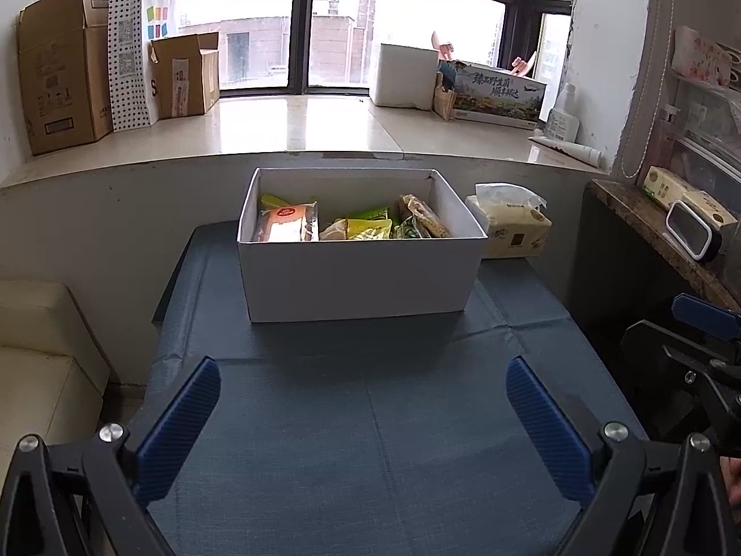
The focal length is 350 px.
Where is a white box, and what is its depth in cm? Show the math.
Pixel: (342, 279)
Edges: (238, 245), (485, 242)
Apparent size = √((485 − 238)² + (245 − 242)²) = 247 px
Real size ≈ 27.9 cm
Distance from the camera = focal length × real size / apparent size = 350 × 27.9 / 247 = 39.5 cm
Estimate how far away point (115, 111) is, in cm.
62.5
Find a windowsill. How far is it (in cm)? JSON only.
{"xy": [348, 125], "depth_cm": 70.0}
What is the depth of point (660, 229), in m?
0.51
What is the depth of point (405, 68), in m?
0.82
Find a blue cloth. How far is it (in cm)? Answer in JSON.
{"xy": [364, 458], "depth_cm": 28.8}
